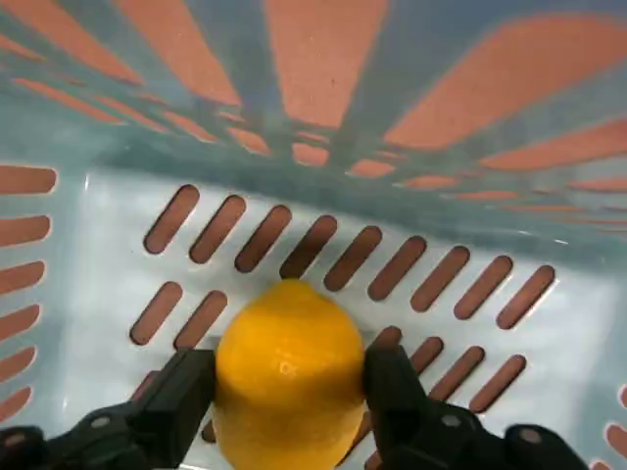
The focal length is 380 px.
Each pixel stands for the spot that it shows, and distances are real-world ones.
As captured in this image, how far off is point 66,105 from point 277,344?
0.335 ft

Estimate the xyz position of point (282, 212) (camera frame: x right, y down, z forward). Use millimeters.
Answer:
(-16, -12, 178)

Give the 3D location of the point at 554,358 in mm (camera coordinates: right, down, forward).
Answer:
(119, 60, 189)

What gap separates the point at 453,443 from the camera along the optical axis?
0.087m

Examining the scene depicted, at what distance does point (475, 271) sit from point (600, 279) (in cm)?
6.0

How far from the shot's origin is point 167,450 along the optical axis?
0.094m

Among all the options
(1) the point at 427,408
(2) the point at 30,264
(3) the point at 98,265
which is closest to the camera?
(1) the point at 427,408

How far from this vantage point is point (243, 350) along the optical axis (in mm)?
129

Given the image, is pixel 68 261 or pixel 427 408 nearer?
pixel 427 408

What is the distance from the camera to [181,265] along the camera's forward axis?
18.0 centimetres

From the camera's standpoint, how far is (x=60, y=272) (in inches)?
6.60

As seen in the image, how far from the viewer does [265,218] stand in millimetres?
178

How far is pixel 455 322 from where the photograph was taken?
0.186 meters

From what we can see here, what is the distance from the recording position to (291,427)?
4.80 inches

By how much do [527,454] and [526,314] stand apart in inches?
4.71

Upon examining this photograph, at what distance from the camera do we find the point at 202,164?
172mm

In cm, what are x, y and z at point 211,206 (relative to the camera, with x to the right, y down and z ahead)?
(-4.9, -1.5, 17.7)

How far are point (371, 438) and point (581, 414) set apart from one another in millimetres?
104

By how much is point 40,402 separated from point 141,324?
0.055m

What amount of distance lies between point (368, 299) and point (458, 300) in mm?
44

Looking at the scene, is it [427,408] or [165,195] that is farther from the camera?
[165,195]

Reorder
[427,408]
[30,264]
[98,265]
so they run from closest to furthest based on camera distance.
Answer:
[427,408]
[30,264]
[98,265]
